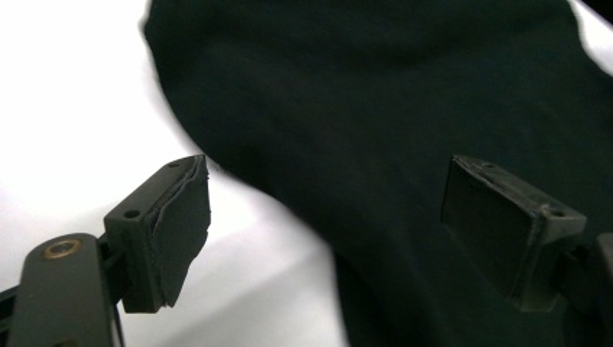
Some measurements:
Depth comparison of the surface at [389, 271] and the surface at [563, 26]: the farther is the surface at [563, 26].
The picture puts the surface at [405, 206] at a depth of 8 in.
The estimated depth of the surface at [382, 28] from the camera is 9 in.
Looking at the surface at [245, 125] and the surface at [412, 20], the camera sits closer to the surface at [245, 125].
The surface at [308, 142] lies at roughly 7 in from the camera.
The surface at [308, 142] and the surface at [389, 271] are 3 in apart.
